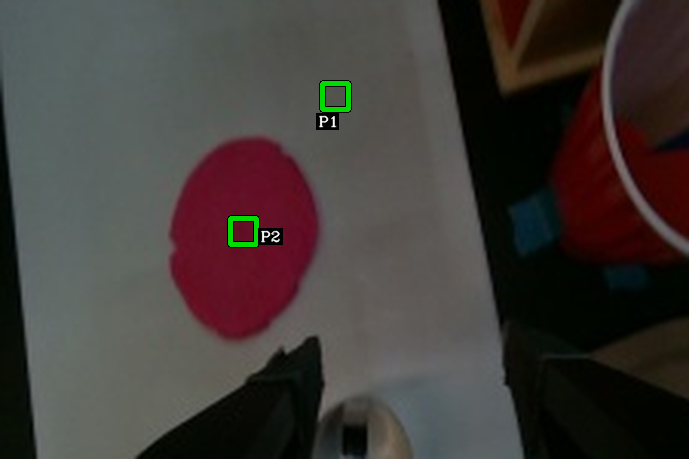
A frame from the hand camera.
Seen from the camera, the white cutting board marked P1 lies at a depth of 277 millimeters.
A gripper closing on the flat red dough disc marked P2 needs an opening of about 81 millimeters.
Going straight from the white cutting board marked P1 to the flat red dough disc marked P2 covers 78 millimeters.
